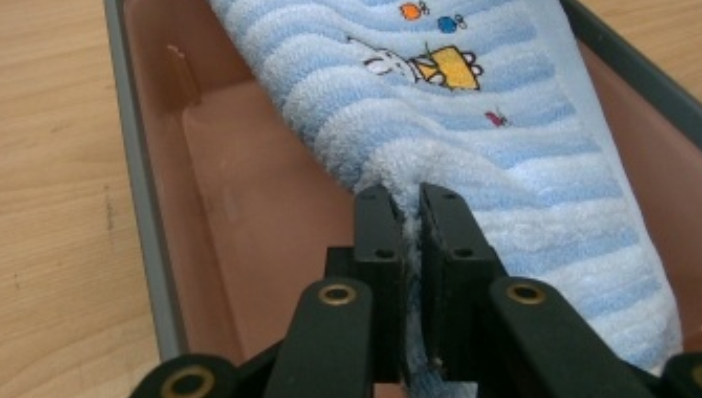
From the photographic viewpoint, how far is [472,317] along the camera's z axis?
0.258 feet

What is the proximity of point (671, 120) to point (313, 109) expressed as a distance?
0.461ft

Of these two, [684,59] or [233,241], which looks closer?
[233,241]

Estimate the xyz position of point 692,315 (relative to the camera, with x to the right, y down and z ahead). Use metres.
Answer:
(0.137, 0.047, 0.179)

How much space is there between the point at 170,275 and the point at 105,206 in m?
0.141

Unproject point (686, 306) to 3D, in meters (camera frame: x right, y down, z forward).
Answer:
(0.137, 0.044, 0.182)

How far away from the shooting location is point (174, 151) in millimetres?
225

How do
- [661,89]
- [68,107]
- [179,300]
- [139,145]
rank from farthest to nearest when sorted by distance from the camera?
[68,107], [661,89], [139,145], [179,300]

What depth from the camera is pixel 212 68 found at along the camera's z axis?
0.274 meters

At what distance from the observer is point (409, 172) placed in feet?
0.381

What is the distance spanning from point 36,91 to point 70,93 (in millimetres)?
22

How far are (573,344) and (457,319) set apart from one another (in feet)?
0.077

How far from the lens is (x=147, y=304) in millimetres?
207

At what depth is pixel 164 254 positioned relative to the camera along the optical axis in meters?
0.124

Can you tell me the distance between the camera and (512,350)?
0.203 feet

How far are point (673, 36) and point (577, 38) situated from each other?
207 mm

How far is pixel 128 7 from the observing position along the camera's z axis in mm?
208

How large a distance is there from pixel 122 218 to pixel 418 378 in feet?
0.631

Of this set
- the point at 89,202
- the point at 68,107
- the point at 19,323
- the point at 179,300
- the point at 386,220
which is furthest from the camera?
the point at 68,107

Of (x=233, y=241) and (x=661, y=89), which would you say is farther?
(x=233, y=241)

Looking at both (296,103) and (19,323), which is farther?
(19,323)

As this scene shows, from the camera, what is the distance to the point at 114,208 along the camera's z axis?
236 millimetres

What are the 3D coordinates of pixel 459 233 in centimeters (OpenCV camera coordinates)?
(2.1, 0.7, 8.6)
